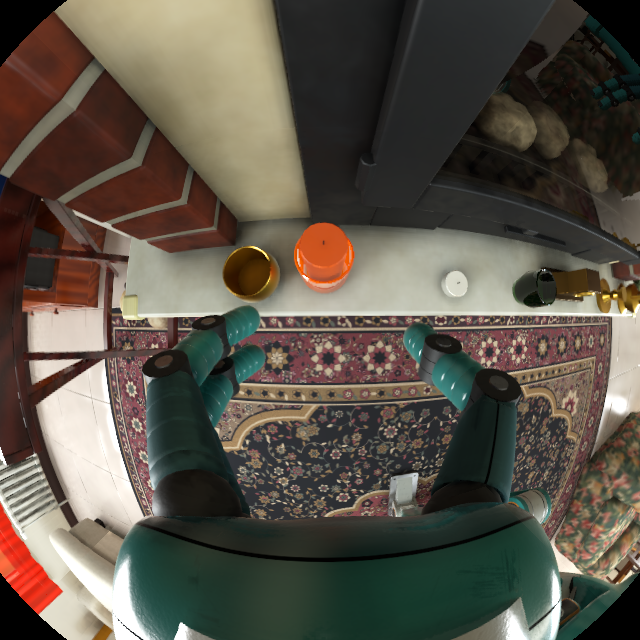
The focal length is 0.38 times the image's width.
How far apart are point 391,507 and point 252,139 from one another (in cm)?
100.1

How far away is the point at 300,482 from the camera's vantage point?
69.9 cm

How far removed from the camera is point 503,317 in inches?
26.99

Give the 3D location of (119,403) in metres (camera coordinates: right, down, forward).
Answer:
(-0.814, 0.339, 0.724)

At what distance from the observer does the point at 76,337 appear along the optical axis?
74.4 centimetres

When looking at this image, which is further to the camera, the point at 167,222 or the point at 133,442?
the point at 133,442

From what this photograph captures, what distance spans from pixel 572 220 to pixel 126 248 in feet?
4.02

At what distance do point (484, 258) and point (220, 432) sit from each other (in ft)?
2.78

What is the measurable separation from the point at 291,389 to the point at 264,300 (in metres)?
0.44

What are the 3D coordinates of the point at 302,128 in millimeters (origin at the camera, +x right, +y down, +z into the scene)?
(-12, -134, 136)

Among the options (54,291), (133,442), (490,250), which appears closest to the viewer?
(490,250)

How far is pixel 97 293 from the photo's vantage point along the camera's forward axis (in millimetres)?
733

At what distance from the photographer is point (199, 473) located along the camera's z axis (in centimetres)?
3.7

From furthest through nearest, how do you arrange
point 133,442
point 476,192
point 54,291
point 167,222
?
point 133,442
point 54,291
point 167,222
point 476,192

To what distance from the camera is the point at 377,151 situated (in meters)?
0.14

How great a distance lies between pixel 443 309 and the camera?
324 mm

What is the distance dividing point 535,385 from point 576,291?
0.65 meters

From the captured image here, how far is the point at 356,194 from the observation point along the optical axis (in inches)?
9.29

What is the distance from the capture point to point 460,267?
0.32 m

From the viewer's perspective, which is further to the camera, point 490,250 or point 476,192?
point 490,250

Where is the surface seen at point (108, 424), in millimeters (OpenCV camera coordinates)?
(-936, 462, 732)

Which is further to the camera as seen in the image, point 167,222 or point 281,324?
point 281,324

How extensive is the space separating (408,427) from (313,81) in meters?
0.81
